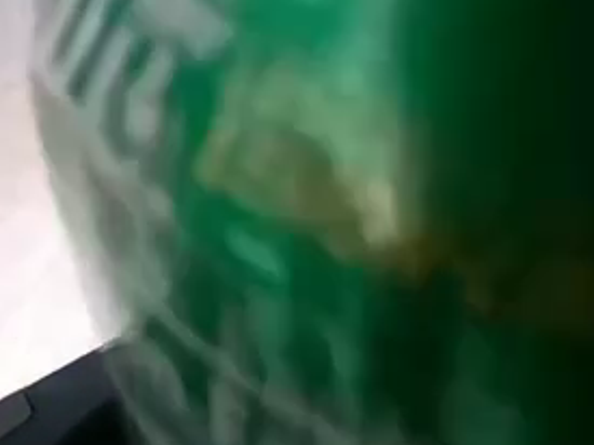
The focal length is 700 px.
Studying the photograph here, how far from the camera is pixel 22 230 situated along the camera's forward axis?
183mm

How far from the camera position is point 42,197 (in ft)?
0.630

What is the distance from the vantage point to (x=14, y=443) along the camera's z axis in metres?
0.065

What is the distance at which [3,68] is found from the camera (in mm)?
239

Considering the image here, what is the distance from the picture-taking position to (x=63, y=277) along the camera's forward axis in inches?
6.75

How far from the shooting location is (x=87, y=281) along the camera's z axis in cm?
16.3
